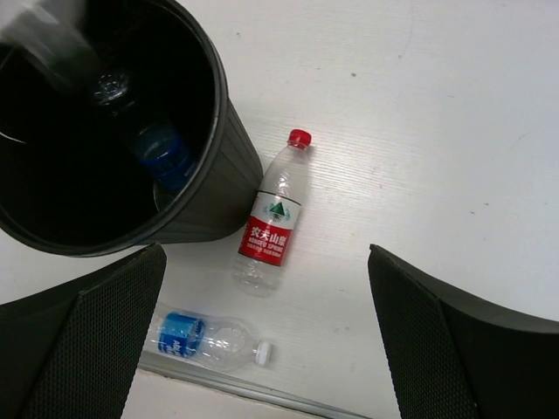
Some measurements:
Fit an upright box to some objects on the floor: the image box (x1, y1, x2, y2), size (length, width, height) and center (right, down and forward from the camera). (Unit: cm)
- plastic bottle with red cap: [232, 129, 311, 297]; [24.0, 6.0, 6.2]; [-0.1, 0.7, 48.2] cm

